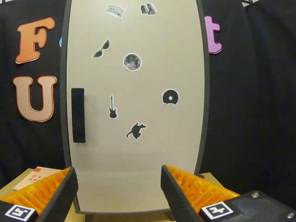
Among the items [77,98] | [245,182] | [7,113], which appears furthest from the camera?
[245,182]

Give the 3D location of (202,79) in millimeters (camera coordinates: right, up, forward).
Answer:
(138, 86, 425)

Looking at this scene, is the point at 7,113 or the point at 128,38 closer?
the point at 128,38

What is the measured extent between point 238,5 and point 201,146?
1.178 meters

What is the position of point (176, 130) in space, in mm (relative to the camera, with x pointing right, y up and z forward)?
(71, -54, 438)

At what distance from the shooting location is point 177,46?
0.401m

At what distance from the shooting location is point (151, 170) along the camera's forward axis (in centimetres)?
45.1

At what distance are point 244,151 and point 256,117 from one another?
0.281 meters

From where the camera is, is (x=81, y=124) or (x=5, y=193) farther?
(x=5, y=193)

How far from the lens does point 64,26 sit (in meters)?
0.354

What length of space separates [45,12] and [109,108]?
0.985 metres

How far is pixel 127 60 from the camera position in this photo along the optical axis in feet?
1.281

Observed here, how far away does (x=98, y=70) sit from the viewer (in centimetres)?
38.5

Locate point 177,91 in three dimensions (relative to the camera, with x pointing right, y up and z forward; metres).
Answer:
(0.072, 0.052, 0.421)

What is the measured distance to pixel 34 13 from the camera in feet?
2.669

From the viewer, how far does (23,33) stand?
82.5 cm

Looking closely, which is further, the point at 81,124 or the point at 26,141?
the point at 26,141

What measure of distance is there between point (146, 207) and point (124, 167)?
0.622 feet

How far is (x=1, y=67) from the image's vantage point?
2.743ft

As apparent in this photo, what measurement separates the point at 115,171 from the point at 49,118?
2.300 ft

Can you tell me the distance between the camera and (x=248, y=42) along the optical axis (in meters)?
0.958

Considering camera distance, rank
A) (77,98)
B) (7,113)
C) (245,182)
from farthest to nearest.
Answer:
(245,182) → (7,113) → (77,98)

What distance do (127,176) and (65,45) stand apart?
41.5cm
